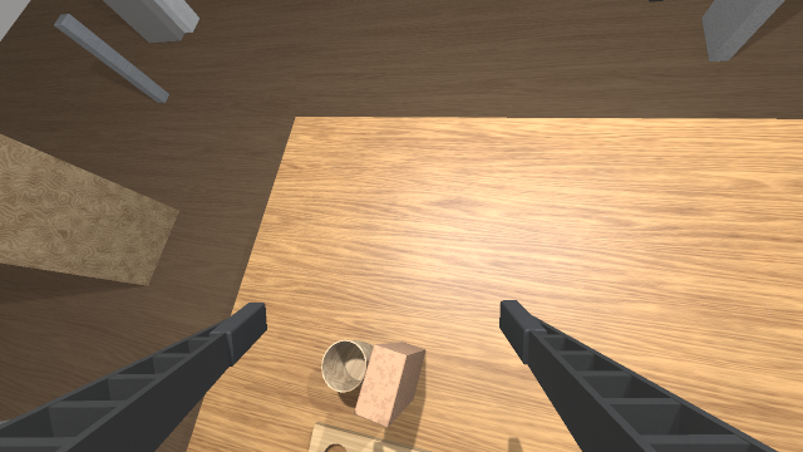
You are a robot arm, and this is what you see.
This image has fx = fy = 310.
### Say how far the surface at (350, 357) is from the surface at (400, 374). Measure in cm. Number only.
14.8

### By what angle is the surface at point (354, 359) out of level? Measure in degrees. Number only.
0

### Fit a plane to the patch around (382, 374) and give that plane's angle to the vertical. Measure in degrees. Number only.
90

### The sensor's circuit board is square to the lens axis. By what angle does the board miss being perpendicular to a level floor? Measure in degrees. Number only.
67

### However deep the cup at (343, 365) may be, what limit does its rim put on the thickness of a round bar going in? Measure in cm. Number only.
4.8

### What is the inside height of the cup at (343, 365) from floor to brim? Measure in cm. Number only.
5.7

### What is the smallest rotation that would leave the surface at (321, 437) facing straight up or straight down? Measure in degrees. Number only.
0

